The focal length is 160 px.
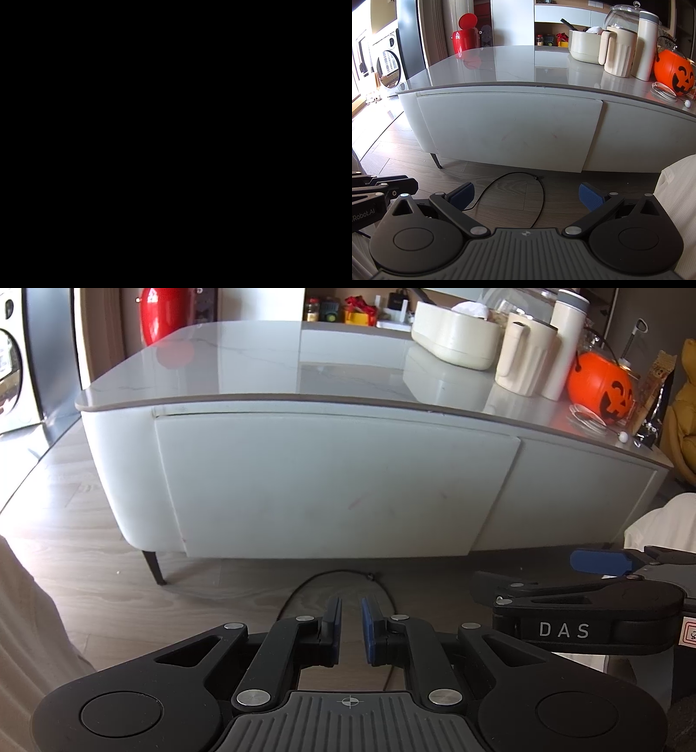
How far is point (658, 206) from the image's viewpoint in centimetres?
6.3

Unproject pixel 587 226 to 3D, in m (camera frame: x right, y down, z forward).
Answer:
(0.026, 0.033, 0.059)

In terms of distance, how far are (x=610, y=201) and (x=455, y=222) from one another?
0.266 ft

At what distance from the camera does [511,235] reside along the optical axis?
0.06 metres

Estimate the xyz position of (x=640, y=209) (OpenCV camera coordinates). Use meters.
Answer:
(0.058, 0.031, 0.063)

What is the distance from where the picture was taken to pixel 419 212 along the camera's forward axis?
60 millimetres

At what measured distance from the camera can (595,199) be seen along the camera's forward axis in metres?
0.10

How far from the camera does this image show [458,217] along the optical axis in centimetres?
6.4

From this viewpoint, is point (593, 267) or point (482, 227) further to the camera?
point (482, 227)

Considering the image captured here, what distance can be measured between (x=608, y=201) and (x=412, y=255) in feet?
0.32

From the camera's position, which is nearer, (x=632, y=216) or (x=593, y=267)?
(x=593, y=267)

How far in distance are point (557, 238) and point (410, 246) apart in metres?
0.06

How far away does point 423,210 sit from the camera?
74 mm

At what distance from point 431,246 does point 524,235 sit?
36 millimetres

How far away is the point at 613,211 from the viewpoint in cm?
7.1

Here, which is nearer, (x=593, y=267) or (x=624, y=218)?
(x=593, y=267)

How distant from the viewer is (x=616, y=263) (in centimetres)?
3.5

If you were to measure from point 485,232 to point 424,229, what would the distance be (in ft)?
0.09

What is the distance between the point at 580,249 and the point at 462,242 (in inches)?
1.69

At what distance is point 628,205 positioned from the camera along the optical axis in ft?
0.25

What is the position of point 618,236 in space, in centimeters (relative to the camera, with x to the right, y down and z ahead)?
(3.6, 3.4, 4.8)
